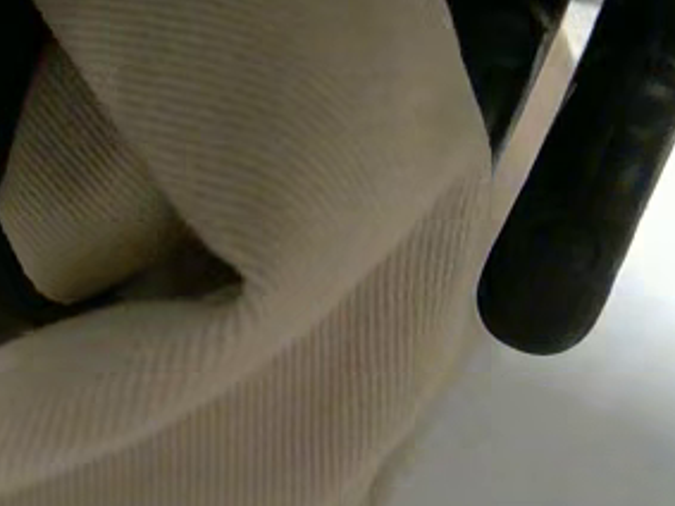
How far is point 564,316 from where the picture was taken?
It's roughly 4.8in from the lens.
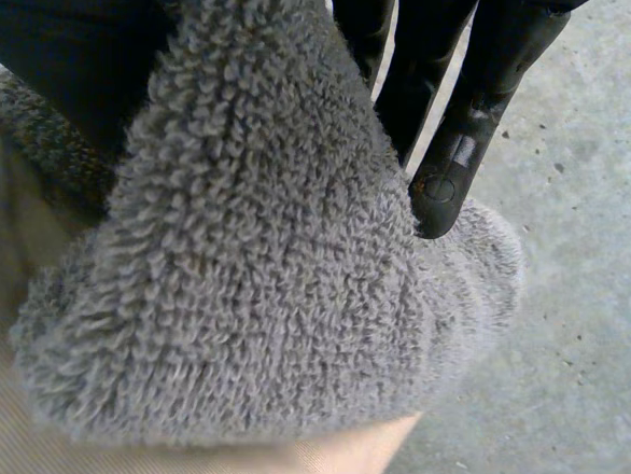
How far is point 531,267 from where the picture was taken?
It's roughly 21.8in from the lens.
